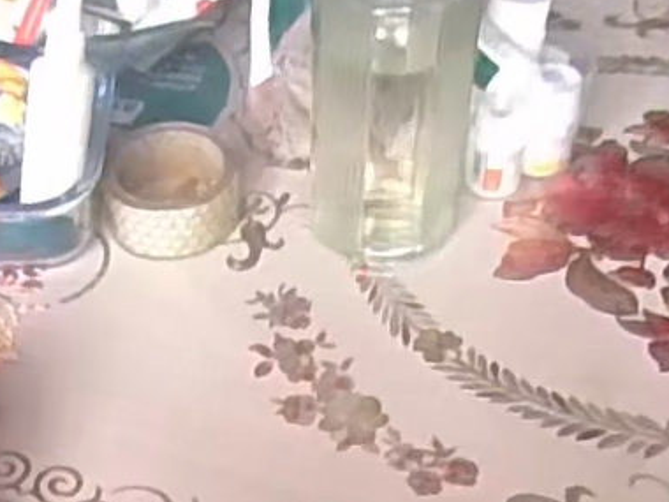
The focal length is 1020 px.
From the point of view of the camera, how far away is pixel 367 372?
55.5 centimetres

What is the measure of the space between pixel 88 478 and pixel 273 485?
0.093 metres

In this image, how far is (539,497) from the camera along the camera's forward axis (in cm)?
49.9

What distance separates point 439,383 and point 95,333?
19.4cm

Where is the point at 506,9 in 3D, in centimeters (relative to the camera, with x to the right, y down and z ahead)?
(10.0, -14.4, 63.8)

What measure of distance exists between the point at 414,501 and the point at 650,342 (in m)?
0.166

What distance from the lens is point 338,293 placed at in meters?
0.598

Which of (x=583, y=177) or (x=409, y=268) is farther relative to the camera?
(x=583, y=177)

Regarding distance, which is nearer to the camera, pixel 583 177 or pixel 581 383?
pixel 581 383

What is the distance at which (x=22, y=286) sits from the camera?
0.598 metres

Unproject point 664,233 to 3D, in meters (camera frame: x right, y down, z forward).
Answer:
(0.192, -0.010, 0.640)

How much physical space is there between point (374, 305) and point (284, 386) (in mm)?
79

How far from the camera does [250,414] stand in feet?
1.743

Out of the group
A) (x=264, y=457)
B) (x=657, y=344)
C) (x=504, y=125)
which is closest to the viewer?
(x=264, y=457)

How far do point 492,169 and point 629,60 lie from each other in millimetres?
198

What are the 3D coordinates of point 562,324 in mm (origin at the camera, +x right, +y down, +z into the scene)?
(123, 41, 585)

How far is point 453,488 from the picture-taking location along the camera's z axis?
1.647ft

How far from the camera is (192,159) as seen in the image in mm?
668

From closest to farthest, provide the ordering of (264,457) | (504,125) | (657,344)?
(264,457) → (657,344) → (504,125)

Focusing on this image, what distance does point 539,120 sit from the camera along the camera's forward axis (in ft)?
2.122

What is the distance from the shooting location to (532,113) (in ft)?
2.110

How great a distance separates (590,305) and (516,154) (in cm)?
11.2
